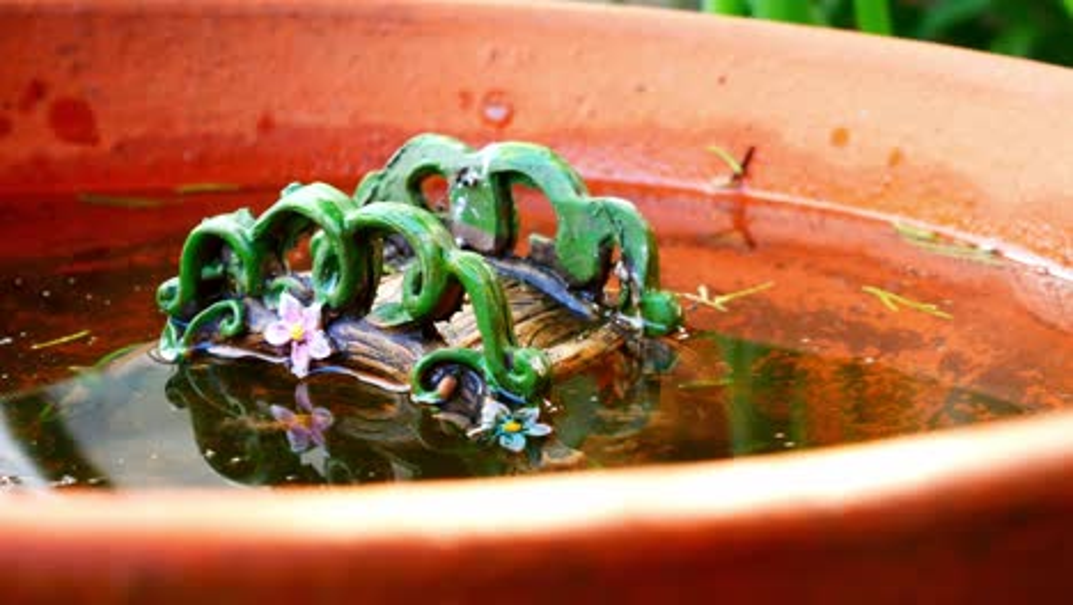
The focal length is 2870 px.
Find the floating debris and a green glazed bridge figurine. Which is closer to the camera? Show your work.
Floating debris: at (943, 244), depth ≈ 62.4 cm
Green glazed bridge figurine: at (427, 283), depth ≈ 52.9 cm
Comparison: 52.9 < 62.4
Answer: green glazed bridge figurine
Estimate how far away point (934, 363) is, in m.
0.56
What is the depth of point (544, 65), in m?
0.67
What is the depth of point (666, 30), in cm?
66.6
